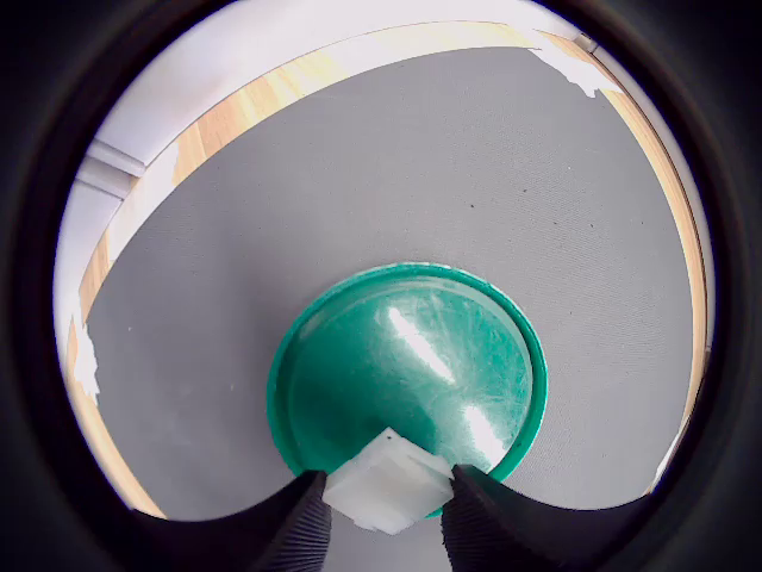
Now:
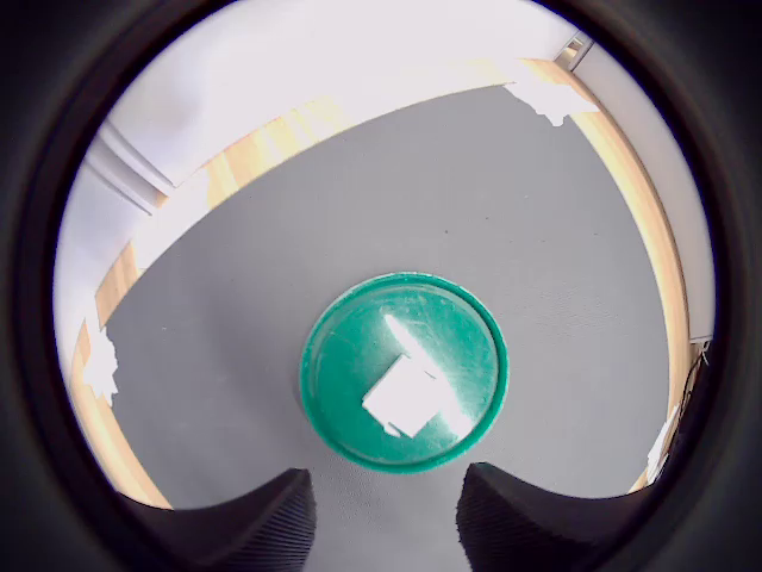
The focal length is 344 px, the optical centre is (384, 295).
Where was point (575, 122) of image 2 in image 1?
[606, 97]
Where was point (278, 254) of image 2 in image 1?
[244, 237]
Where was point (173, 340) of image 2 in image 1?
[138, 343]
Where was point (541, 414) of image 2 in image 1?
[574, 443]
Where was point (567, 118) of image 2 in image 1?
[598, 92]
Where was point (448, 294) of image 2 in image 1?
[474, 294]
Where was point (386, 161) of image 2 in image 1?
[390, 115]
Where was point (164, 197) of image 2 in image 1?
[136, 179]
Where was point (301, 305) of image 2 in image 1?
[272, 306]
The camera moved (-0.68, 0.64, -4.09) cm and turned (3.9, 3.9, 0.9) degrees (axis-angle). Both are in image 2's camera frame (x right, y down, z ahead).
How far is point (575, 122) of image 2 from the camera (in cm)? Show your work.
In image 1: (606, 97)
Lens distortion: too large to triangulate
Estimated depth ≈ 16.3 cm
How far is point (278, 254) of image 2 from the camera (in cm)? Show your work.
In image 1: (244, 237)
Lens distortion: too large to triangulate
Estimated depth ≈ 13.8 cm
